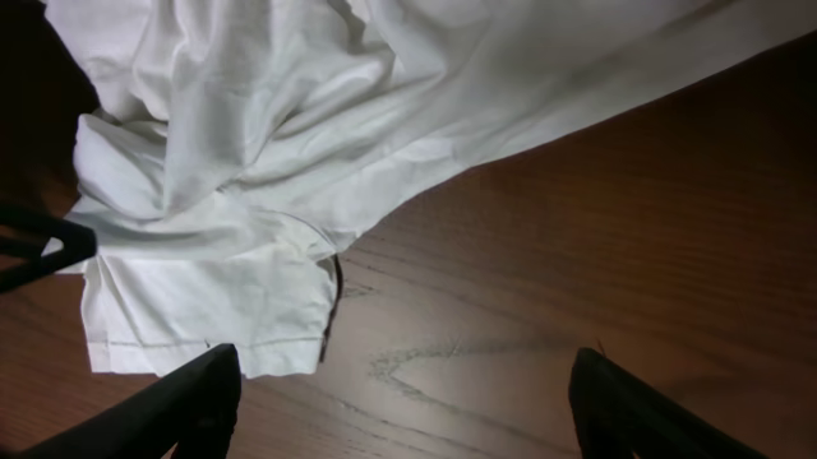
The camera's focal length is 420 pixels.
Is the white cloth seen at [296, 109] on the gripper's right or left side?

left

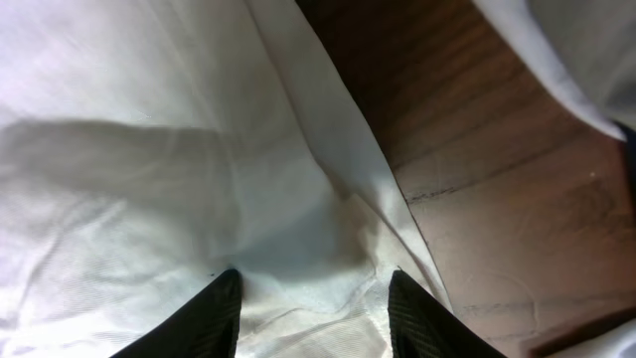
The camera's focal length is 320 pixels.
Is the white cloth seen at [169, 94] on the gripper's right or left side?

left

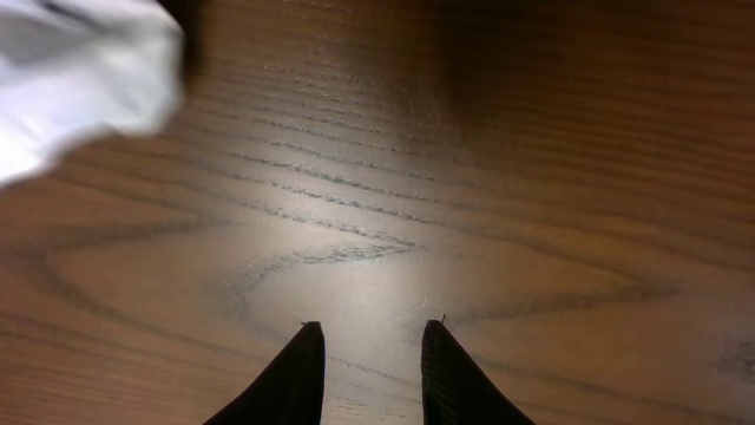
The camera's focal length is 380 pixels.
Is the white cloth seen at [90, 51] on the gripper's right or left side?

left

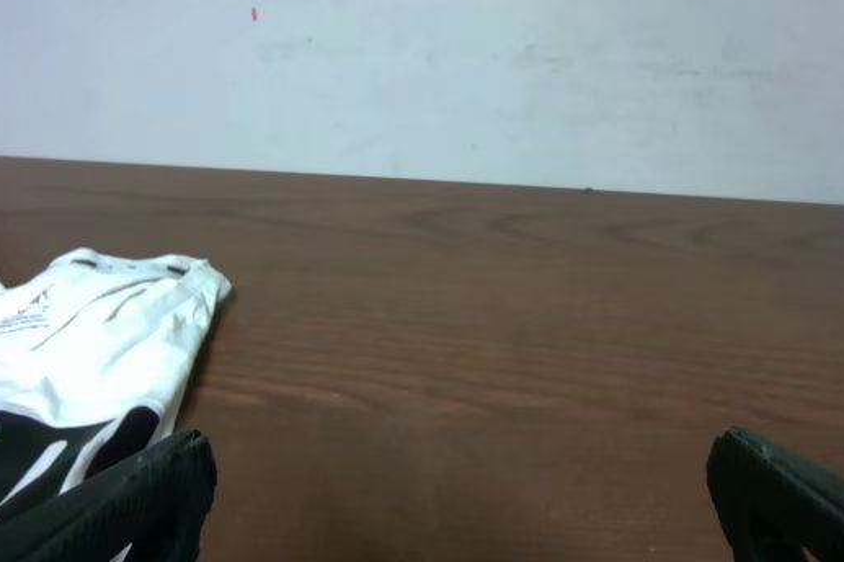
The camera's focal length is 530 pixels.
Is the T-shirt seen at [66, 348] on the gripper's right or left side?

left

